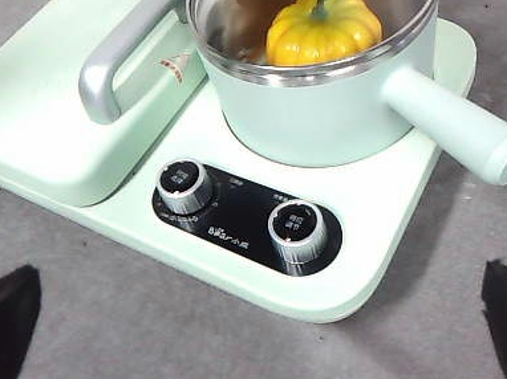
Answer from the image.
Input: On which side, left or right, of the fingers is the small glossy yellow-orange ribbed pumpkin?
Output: right
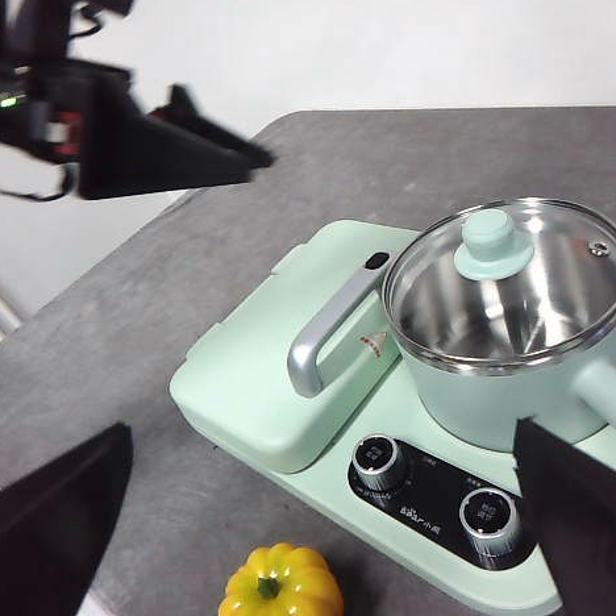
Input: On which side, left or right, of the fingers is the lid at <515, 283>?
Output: right
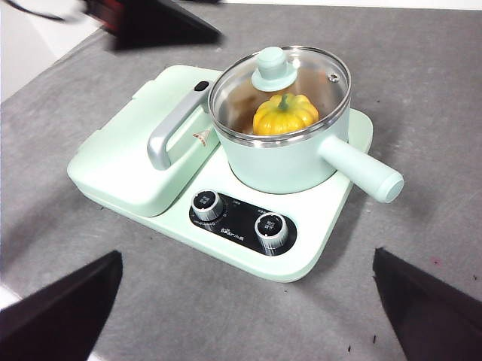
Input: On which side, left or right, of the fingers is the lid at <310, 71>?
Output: right
